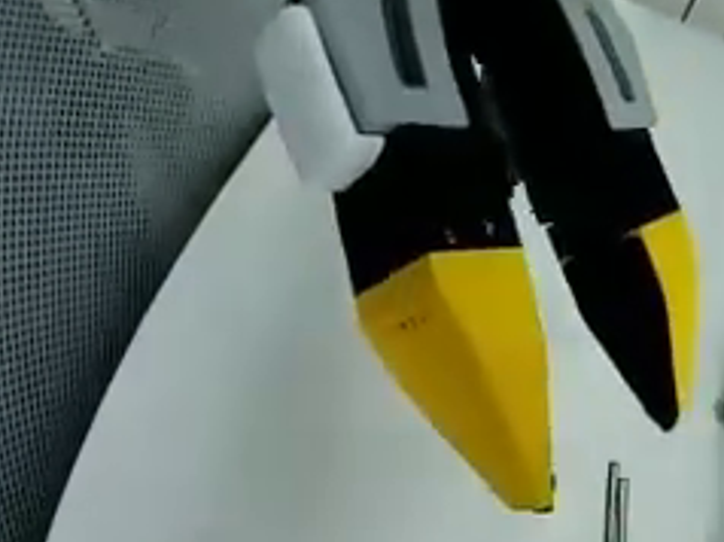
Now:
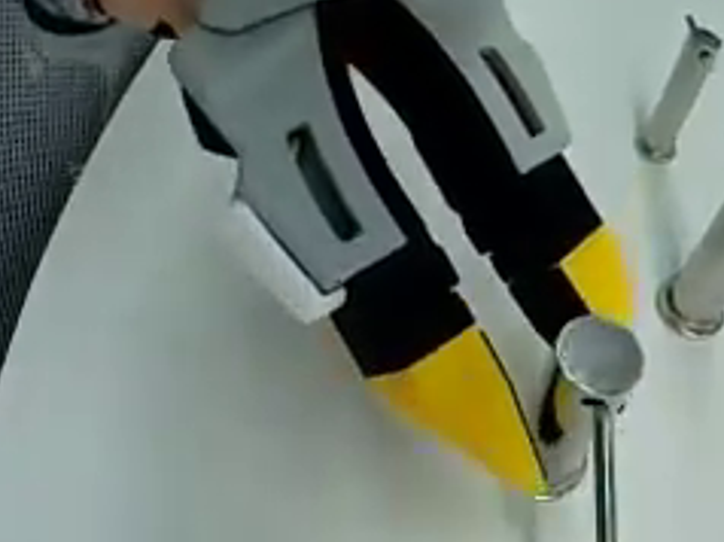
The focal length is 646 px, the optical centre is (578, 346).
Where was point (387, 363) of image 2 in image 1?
moved
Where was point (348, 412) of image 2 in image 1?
out of view
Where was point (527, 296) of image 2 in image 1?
moved
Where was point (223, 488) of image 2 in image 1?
out of view
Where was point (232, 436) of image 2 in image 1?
out of view
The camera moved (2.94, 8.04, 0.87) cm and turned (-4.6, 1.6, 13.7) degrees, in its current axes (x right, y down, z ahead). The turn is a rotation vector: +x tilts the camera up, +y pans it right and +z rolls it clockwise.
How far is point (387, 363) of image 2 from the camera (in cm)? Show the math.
In image 1: it moved, so can't triangulate
Estimated depth ≈ 13.0 cm
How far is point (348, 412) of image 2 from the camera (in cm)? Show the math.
In image 1: out of view, so can't triangulate
Estimated depth ≈ 18.3 cm
